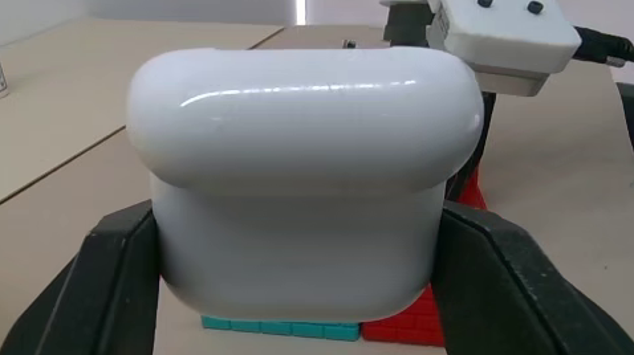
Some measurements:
- gripper opening for the small glossy white rounded case: 0.047 metres
